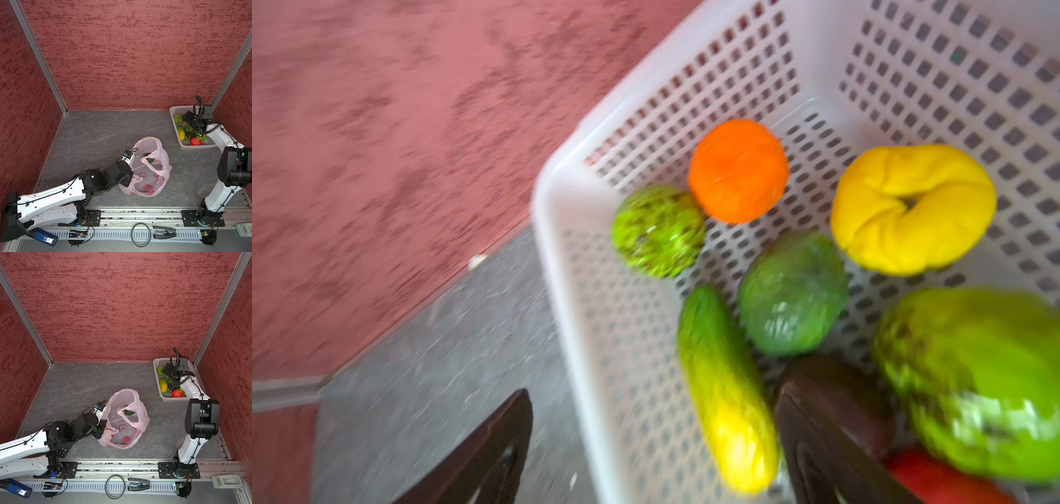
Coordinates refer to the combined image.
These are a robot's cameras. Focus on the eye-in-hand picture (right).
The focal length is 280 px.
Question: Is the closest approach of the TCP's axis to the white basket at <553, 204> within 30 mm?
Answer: no

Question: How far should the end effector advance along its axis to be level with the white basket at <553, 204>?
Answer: roughly 149 mm

